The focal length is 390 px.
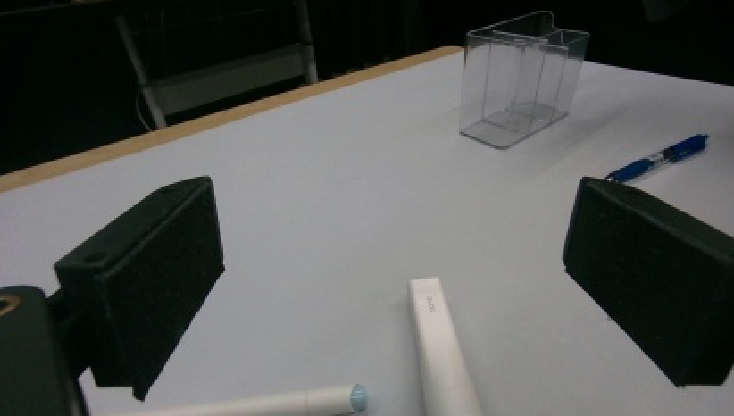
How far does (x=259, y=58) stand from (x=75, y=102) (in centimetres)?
77.6

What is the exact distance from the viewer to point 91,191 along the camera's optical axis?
372 millimetres

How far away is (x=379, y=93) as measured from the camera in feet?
1.828

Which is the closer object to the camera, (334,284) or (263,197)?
(334,284)

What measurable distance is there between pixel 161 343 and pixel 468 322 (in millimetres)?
189

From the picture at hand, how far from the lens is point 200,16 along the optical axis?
1.757m

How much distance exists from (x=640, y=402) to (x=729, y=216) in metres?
0.196

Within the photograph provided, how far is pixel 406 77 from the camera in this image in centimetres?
61.1

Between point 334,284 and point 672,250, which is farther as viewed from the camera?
point 334,284

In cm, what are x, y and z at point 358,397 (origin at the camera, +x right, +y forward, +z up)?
(-0.4, 18.3, -9.0)

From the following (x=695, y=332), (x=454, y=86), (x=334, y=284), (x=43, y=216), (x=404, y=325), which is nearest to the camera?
(x=695, y=332)

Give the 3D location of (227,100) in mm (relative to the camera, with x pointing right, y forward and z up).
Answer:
(-648, 1800, 498)

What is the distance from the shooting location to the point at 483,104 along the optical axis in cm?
38.8

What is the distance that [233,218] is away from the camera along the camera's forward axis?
0.324 meters

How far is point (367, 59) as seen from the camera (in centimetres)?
266.5

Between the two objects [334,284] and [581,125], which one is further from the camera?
[581,125]

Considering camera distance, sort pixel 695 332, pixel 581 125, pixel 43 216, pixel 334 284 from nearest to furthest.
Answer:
pixel 695 332
pixel 334 284
pixel 43 216
pixel 581 125

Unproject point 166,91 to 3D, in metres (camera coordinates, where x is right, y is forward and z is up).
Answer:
(-0.827, 1.596, 0.480)

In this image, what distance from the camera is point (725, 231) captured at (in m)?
0.277

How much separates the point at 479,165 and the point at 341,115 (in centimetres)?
20.2

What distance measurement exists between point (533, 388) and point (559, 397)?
0.040 feet

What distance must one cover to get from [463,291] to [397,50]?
2782 millimetres

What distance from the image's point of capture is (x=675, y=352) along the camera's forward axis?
0.226 feet
